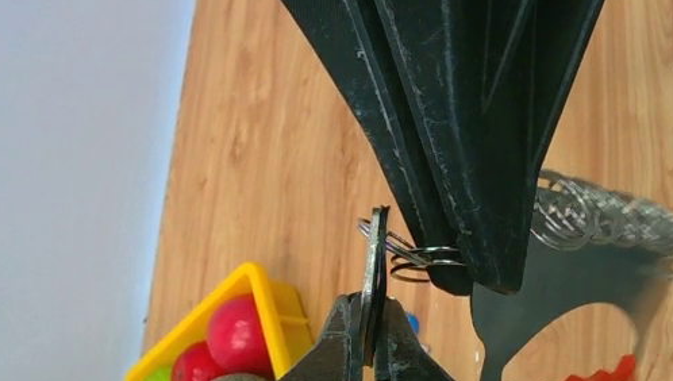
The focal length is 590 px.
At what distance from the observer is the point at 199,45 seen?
84.2 cm

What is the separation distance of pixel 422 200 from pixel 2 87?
721mm

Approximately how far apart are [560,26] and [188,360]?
50.7 centimetres

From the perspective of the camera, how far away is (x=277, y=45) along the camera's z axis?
709mm

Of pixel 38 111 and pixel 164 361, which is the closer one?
pixel 164 361

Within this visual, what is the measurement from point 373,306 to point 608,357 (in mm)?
296

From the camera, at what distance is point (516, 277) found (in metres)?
0.123

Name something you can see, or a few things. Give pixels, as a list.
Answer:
- small silver wire ring [416,260]

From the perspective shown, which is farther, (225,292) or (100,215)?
(100,215)

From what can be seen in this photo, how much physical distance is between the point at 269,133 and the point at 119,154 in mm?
245

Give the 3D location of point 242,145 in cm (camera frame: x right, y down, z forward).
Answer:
(-11.0, -5.2, 70.9)

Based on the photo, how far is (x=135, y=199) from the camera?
31.69 inches

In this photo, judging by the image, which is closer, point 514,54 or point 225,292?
point 514,54

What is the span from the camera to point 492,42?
119 millimetres

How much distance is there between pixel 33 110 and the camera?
0.731 meters

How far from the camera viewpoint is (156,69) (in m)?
0.851

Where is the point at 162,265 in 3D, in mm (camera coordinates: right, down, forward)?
(-225, 99, 770)

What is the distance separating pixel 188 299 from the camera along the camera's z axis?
708 mm
